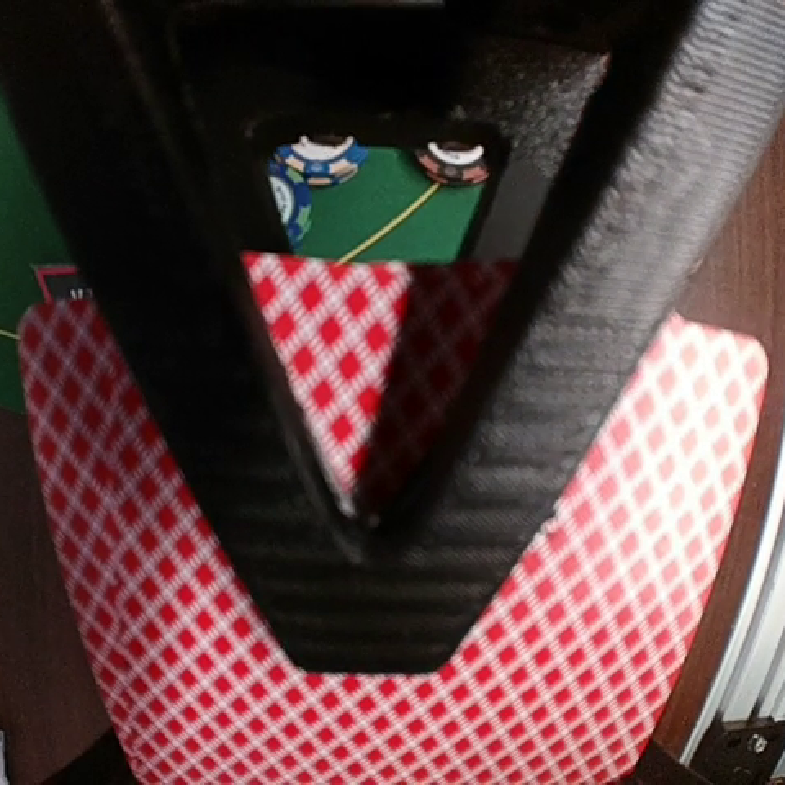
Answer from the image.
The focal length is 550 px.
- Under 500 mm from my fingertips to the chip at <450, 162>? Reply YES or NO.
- YES
